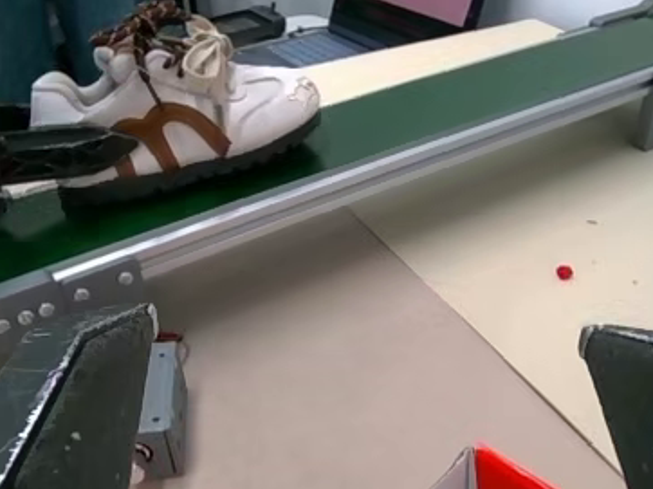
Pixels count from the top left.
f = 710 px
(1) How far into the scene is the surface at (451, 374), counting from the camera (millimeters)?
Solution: 375 millimeters
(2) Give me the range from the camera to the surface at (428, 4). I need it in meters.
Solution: 0.940 meters
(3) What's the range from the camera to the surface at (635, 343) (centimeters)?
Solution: 8.9 centimeters
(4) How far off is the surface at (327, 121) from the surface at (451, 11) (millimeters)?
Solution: 497 millimeters
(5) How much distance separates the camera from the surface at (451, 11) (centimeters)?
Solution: 90.5 centimeters
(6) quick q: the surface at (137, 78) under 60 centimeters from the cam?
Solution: yep
